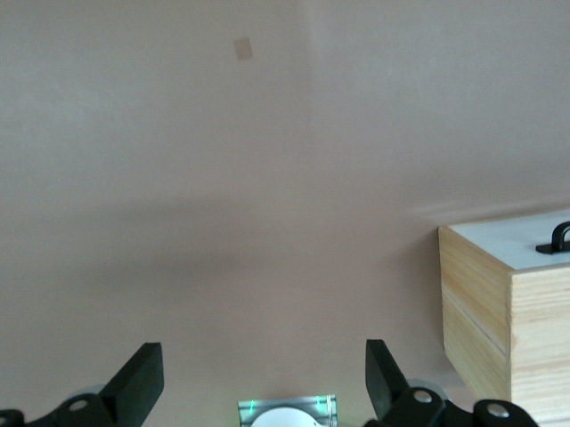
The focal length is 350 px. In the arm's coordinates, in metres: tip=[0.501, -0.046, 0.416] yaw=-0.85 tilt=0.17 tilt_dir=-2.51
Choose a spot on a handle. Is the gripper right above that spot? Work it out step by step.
Handle: pixel (557, 238)
Where the gripper would land: (285, 189)
Offset right in the picture ≈ 0.338 m
Offset up in the picture ≈ -0.038 m
Picture right, in the arm's axes = (cos(yaw), sin(yaw)) = (cos(-0.85), sin(-0.85)) = (0.660, -0.751)
Picture up, in the arm's axes = (-sin(yaw), cos(yaw)) = (0.751, 0.660)
Move = offset right × picture right + offset up × picture up = 0.338 × (0.660, -0.751) + (-0.038) × (0.751, 0.660) = (0.195, -0.279) m
Goal = tip + move = (0.501, -0.046) + (0.195, -0.279) = (0.696, -0.325) m
Distance to move = √(0.195² + (-0.279)²) = 0.340 m
Lined up (within 0.02 m)? 0.340 ≥ 0.02, so no
